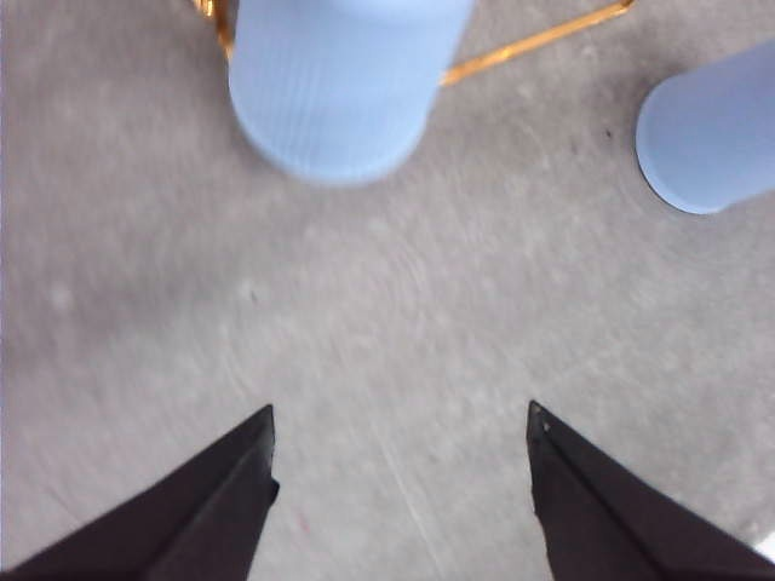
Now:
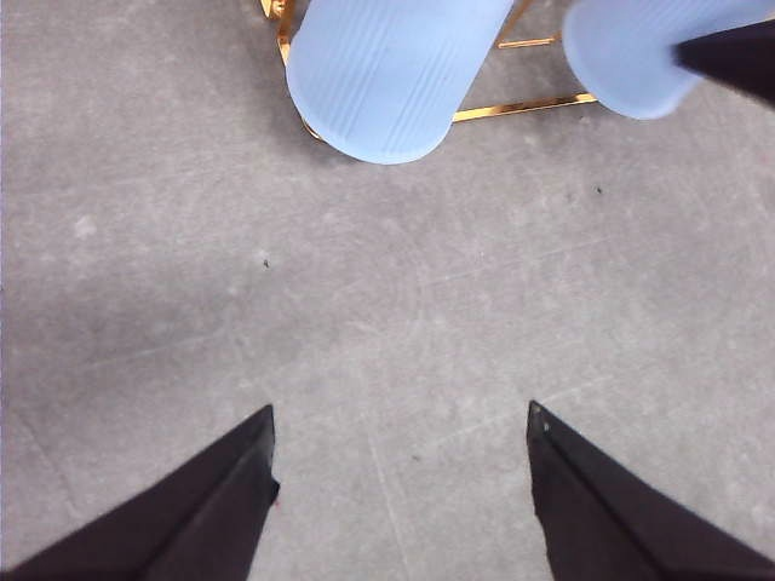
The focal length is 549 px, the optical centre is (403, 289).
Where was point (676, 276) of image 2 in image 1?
[700, 216]
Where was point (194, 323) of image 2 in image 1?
[193, 372]
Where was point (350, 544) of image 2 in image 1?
[380, 547]
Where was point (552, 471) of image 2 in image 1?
on the gripper
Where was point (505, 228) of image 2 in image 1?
[503, 202]
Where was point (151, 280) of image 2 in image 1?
[142, 337]
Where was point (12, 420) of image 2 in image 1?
[46, 496]
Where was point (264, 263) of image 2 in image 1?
[251, 296]
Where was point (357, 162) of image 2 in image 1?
hidden
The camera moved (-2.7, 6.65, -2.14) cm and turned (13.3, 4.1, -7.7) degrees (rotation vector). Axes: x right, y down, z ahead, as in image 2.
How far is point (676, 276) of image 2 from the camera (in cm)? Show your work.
Same point in image 1: (700, 216)
Lens distortion: small
Corrected for the turn = (700, 216) rotated by (-13.3, -4.1, 7.7) degrees = (651, 381)
Parallax in y = 381 − 276 = 105 px
Pixels from centre = 381 − 289 = 92 px
Depth = (focal length × move down − pixels from centre × move ahead) ÷ parallax = (549 × 6.65 − 92 × (-2.14)) ÷ 105 = (3650.85 − (-196.88)) ÷ 105 = 3847.73 ÷ 105 = 36.6 cm
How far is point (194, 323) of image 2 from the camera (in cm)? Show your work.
Same point in image 1: (193, 372)
Lens distortion: small
Corrected for the turn = (193, 372) rotated by (-13.3, -4.1, 7.7) degrees = (113, 479)
Parallax in y = 479 − 323 = 156 px
Pixels from centre = 479 − 289 = 190 px
Depth = (focal length × move down − pixels from centre × move ahead) ÷ parallax = (549 × 6.65 − 190 × (-2.14)) ÷ 156 = (3650.85 − (-406.6)) ÷ 156 = 4057.45 ÷ 156 = 26.0 cm
